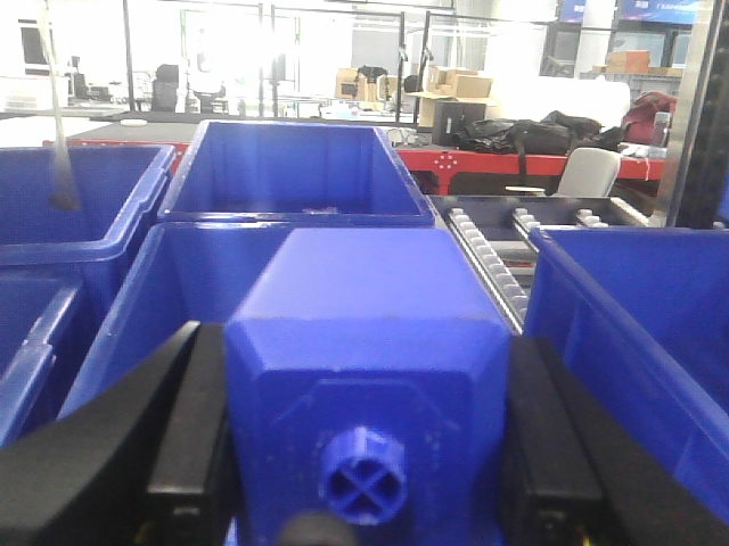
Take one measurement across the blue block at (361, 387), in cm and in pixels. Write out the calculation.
Real span ≈ 4.2 cm
Edges: (229, 387), (505, 387)
Span in pixels = 505 − 229 = 276 px
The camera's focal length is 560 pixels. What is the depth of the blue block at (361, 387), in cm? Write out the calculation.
Distance from the camera = focal length × real span ÷ span in pixels = 560 × 4.2 ÷ 276 = 8.5 cm
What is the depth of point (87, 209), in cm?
84.2
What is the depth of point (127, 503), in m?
0.07
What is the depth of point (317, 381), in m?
0.08
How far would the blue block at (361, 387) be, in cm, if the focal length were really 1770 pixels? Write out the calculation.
Distance from the camera = focal length × real span ÷ span in pixels = 1770 × 4.2 ÷ 276 = 26.9 cm
